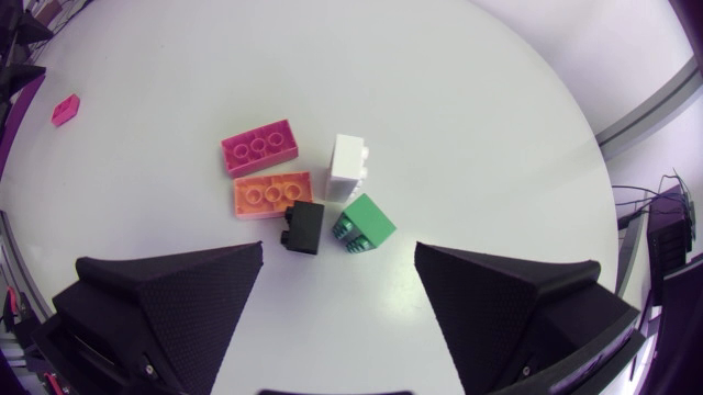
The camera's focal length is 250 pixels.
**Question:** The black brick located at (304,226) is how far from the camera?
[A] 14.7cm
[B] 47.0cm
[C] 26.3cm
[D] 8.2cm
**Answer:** A

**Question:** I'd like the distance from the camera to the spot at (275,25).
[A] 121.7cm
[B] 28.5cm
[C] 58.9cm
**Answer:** B

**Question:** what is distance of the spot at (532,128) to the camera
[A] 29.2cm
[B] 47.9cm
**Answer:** A

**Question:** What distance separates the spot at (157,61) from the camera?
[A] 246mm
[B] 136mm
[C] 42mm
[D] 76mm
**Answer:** A

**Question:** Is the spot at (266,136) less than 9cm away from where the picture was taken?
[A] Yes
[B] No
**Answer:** B

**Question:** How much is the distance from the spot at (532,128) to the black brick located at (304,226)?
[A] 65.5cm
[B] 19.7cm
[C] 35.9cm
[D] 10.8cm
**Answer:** C

